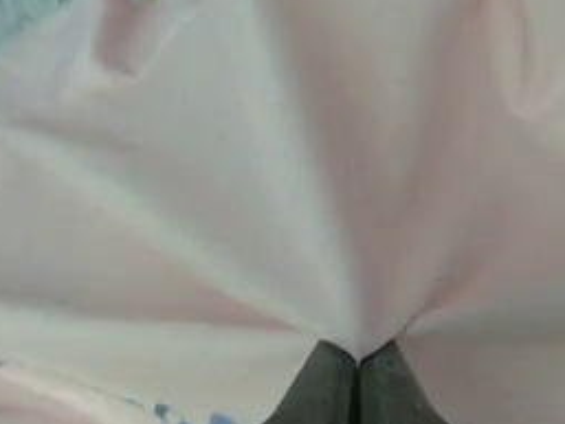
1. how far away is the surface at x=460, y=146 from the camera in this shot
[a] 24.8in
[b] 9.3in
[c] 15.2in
[b]
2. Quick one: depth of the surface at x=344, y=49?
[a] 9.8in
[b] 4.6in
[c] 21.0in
[a]
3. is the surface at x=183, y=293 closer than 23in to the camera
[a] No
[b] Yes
[b]
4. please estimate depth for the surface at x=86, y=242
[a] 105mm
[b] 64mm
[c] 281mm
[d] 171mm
[c]
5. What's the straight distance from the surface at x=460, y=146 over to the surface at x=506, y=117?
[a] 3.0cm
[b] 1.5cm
[b]
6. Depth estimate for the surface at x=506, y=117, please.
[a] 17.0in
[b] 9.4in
[b]
